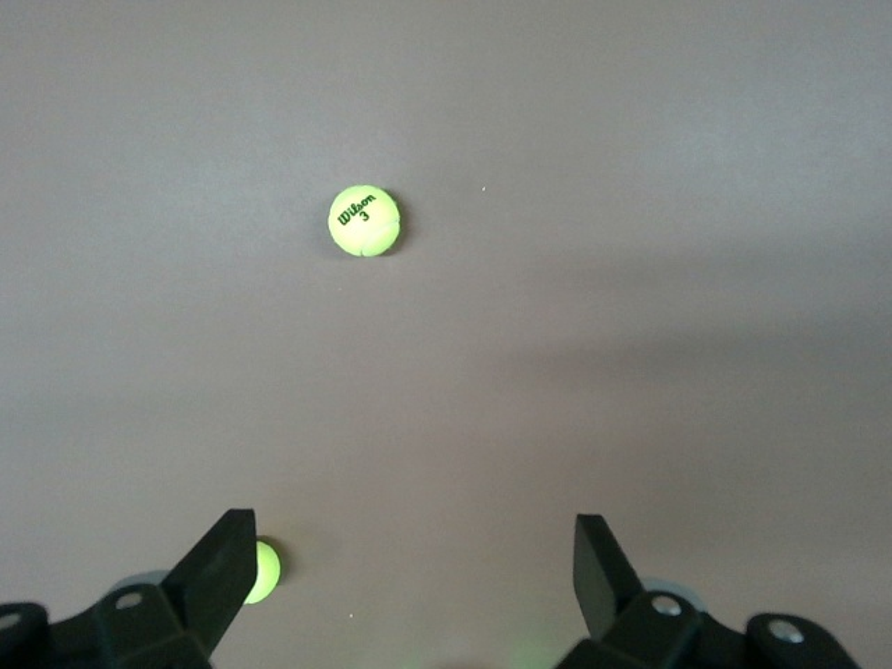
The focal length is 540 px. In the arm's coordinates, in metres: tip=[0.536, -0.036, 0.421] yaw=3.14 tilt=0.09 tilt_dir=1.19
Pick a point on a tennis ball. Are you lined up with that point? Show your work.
Tennis ball: pixel (364, 216)
Going straight down, the gripper lands at: (454, 330)
Offset right in the image ≈ -0.079 m
Offset up in the image ≈ 0.118 m
Image right, in the arm's axes = (cos(yaw), sin(yaw)) = (cos(3.14), sin(3.14)) = (-1.000, 0.002)
Image up, in the arm's axes = (-sin(yaw), cos(yaw)) = (-0.002, -1.000)
Move = offset right × image right + offset up × image up = -0.079 × (-1.000, 0.002) + 0.118 × (-0.002, -1.000) = (0.079, -0.118) m
Target = tip + move = (0.536, -0.036) + (0.079, -0.118) = (0.615, -0.154) m
Distance to move = √(0.079² + (-0.118)²) = 0.142 m
Lined up (within 0.02 m)? 0.142 ≥ 0.02, so no
